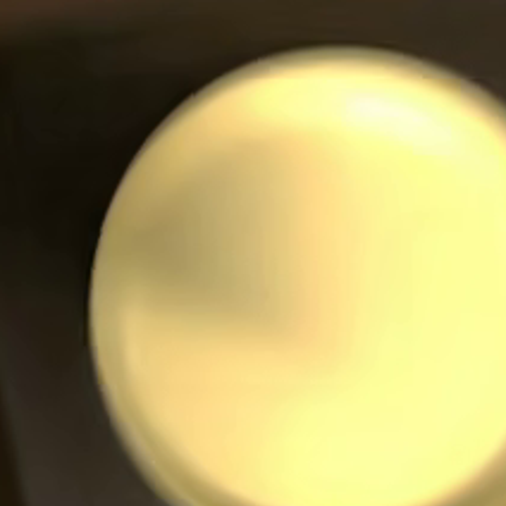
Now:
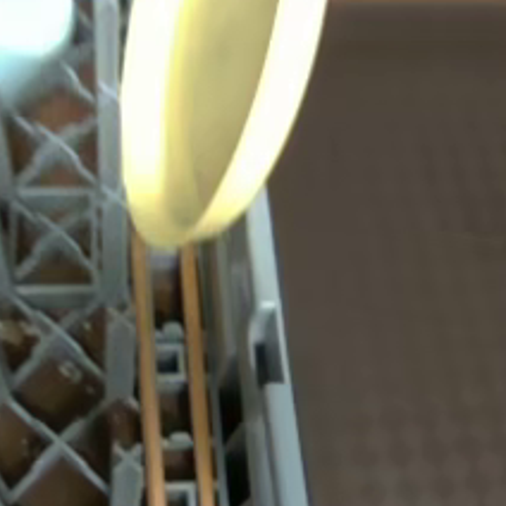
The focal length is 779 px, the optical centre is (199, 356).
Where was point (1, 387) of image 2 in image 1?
out of view
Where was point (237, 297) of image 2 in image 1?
out of view
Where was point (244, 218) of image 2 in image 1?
out of view
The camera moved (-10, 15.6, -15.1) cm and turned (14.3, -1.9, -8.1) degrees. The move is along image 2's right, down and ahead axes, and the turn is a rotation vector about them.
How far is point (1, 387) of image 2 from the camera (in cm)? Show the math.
Match in image 1: out of view, so can't triangulate
Estimated depth ≈ 33.0 cm
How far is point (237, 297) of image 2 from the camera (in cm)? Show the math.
Match in image 1: out of view, so can't triangulate
Estimated depth ≈ 32.7 cm
